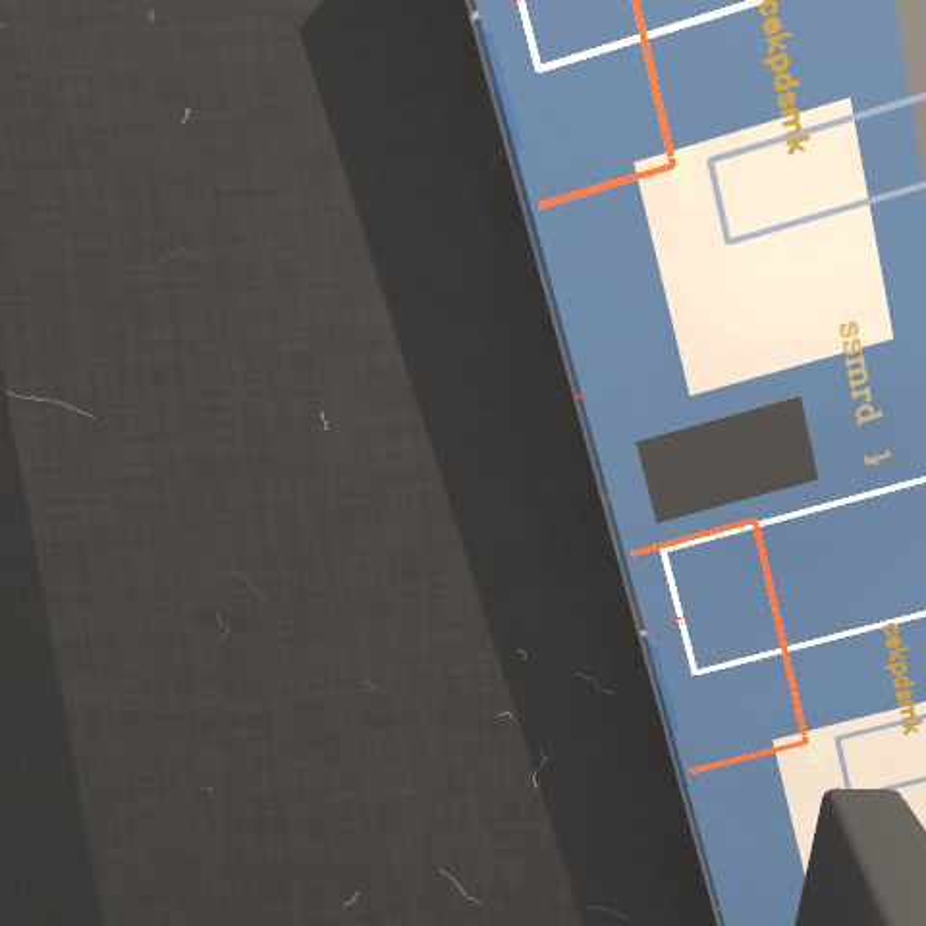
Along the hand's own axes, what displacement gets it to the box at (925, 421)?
9.3 cm to the right, 1.6 cm up and 8.0 cm forward.
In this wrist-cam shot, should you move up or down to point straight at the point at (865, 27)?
Shift up, then it points at the point at (865, 27).
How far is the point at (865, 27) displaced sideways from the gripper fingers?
7.6 cm to the right or so.
